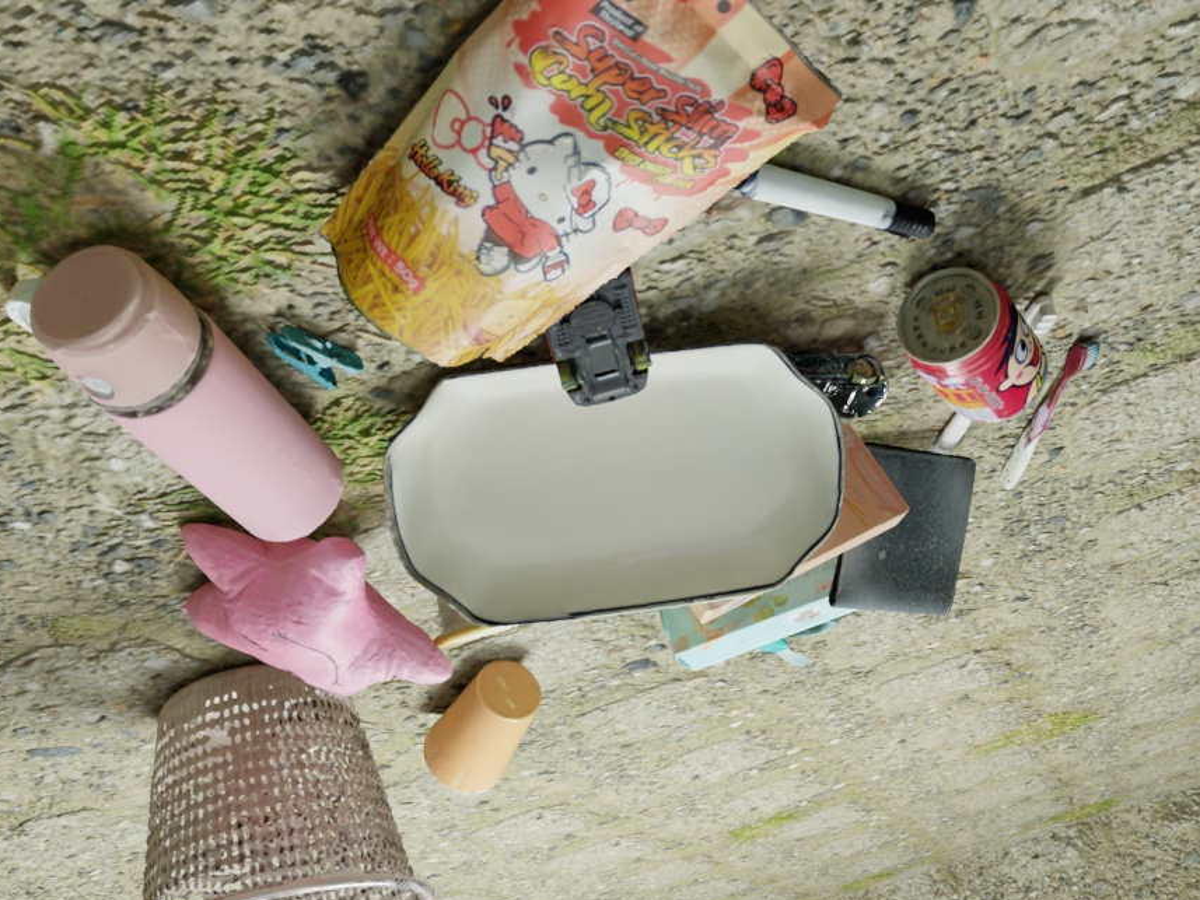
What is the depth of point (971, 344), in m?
0.725
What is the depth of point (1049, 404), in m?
0.919
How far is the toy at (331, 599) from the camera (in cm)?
83.8
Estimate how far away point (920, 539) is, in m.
0.913
